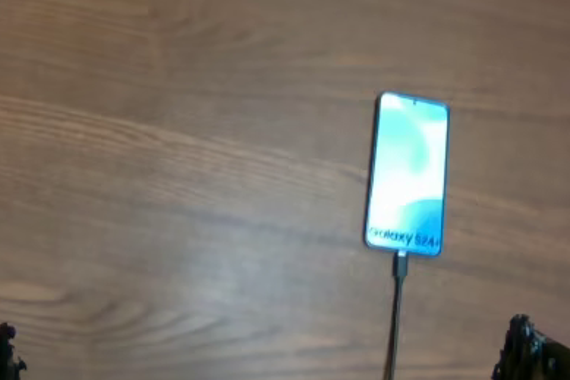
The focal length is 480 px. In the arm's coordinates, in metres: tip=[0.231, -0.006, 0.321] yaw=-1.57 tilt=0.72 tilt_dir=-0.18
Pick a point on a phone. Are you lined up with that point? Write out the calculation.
Phone: at (412, 119)
Where the gripper would land if lowered straight down: (181, 320)
Error right in the picture ≈ 0.221 m
Error up in the picture ≈ 0.197 m
Picture right, in the arm's axes = (cos(yaw), sin(yaw)) = (cos(-1.57), sin(-1.57)) = (0.001, -1.000)
Picture up, in the arm's axes = (-sin(yaw), cos(yaw)) = (1.000, 0.001)
Move = error right · picture right + error up · picture up = 0.221 · (0.001, -1.000) + 0.197 · (1.000, 0.001) = (0.197, -0.221) m
Goal = tip + move = (0.231, -0.006) + (0.197, -0.221) = (0.428, -0.227) m
Distance to move = √(0.197² + (-0.221)²) = 0.296 m
Lined up (within 0.02 m)? 0.296 ≥ 0.02, so no
